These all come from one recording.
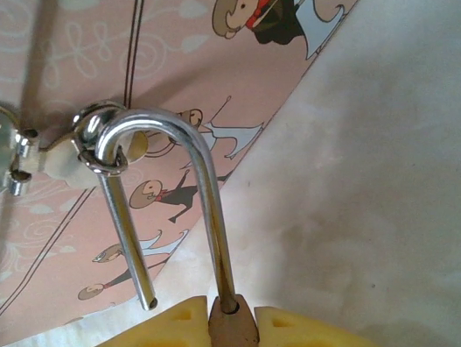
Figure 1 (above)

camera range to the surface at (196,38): 8 centimeters
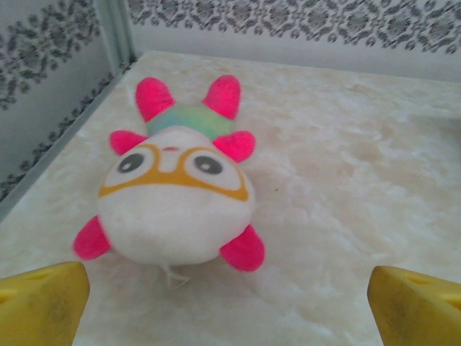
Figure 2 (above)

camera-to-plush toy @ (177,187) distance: 19 centimeters
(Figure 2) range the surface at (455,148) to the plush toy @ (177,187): 35 centimeters
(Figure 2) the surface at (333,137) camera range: 35 centimeters
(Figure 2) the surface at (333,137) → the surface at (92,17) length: 41 centimeters
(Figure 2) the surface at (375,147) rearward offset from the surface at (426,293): 27 centimeters
